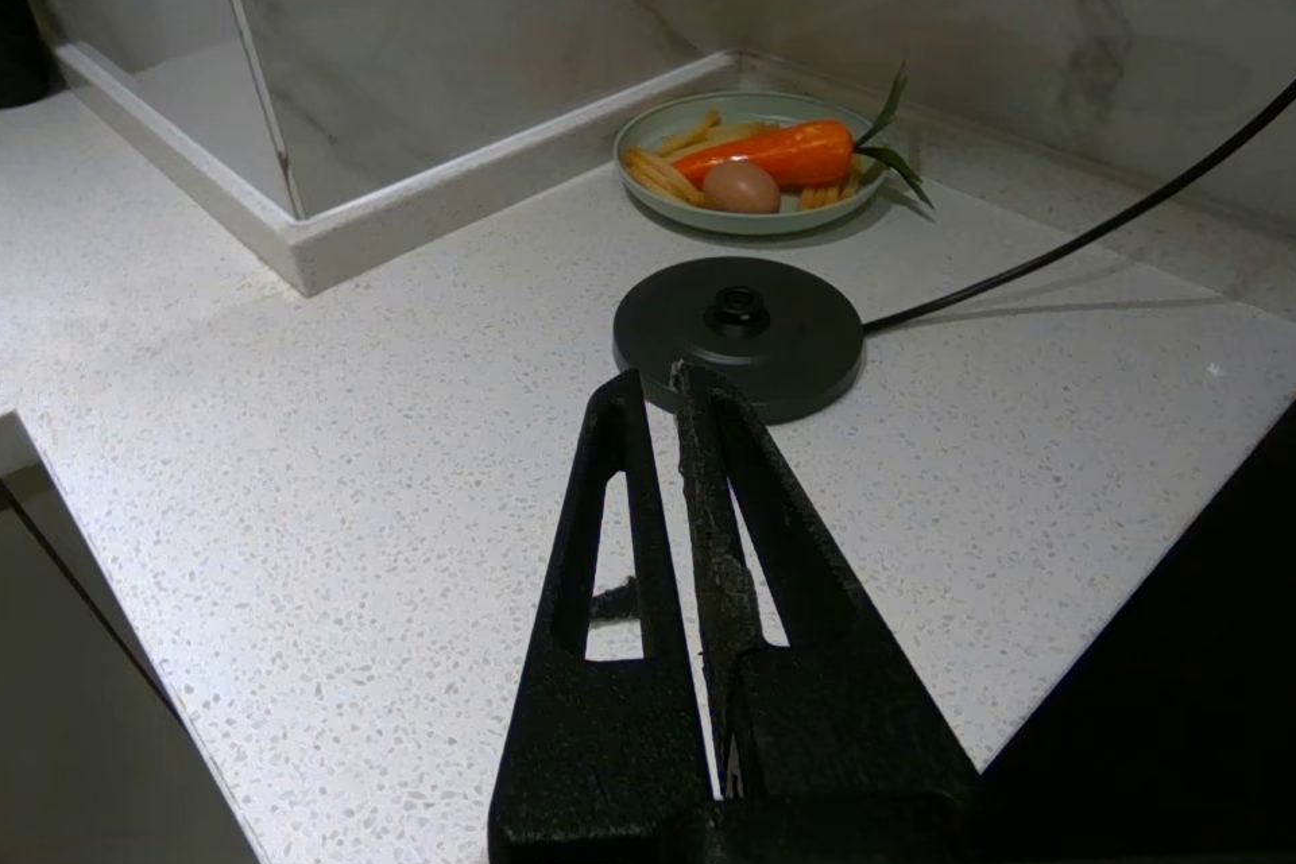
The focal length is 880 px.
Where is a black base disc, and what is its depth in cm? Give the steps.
Position in the image: (743, 316)
Endpoints: (614, 319), (861, 354)
Span in the image = √((861 - 614)² + (354 - 319)²) = 249 px
Real span ≈ 13.7 cm
Distance = focal length × real span / span in the image = 880 × 13.7 / 249 = 48.4 cm
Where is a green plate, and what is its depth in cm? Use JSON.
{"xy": [743, 107], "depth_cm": 65.8}
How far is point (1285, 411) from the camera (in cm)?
43.3
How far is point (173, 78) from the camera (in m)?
0.598
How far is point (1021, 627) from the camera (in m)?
0.355
